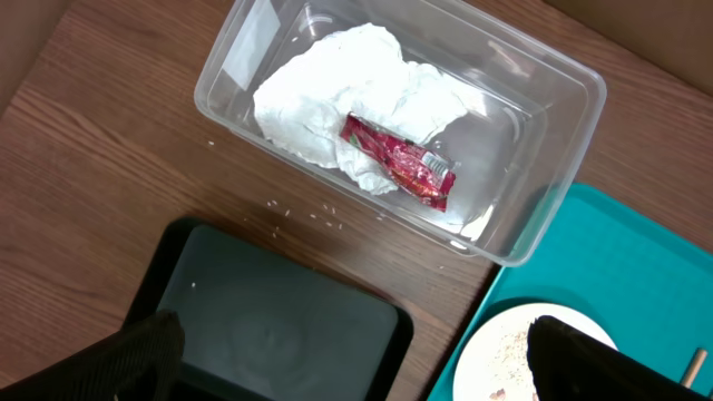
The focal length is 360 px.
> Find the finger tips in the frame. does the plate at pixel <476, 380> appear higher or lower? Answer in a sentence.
In the frame, the plate at pixel <476, 380> appears lower than the finger tips.
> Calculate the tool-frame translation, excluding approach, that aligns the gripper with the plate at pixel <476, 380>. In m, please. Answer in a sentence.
Correction is 0.128 m to the right and 0.275 m down.
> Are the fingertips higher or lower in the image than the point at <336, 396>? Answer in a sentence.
The fingertips are higher in the image.
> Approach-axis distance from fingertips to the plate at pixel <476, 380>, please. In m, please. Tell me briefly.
Roughly 0.196 m.
